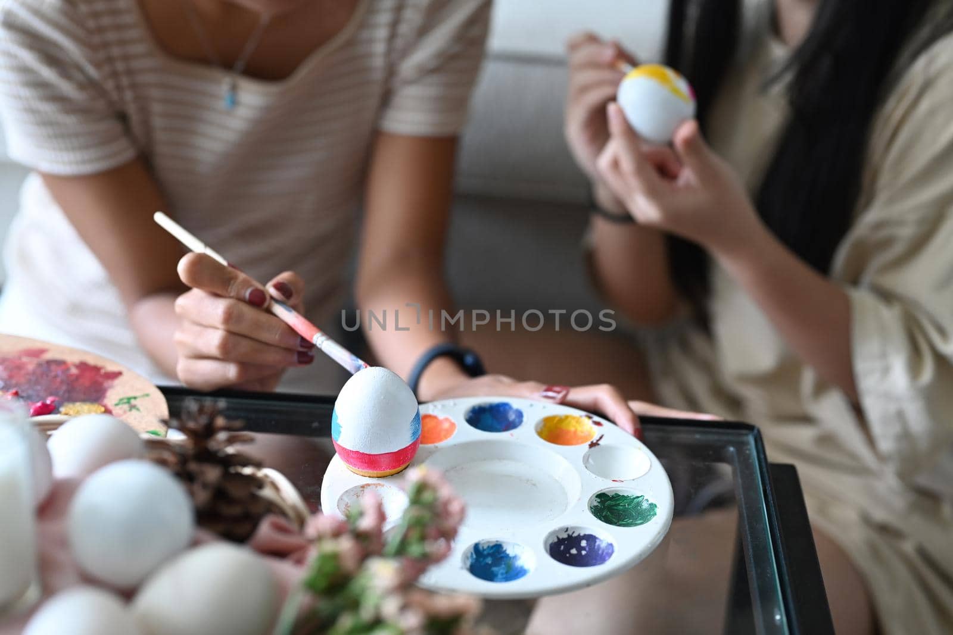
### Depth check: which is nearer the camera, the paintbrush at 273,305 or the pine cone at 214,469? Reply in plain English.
The nearer one is the pine cone.

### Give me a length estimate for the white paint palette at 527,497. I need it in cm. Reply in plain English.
I'd put the white paint palette at 527,497 at 17.2 cm.

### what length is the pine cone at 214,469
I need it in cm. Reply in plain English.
I make the pine cone at 214,469 about 6.0 cm.

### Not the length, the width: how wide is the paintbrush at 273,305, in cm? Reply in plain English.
Probably around 0.6 cm.

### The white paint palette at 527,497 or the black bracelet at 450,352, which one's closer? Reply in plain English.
The nearer one is the white paint palette.

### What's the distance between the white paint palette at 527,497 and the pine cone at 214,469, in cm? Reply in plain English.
18.5 cm or so.

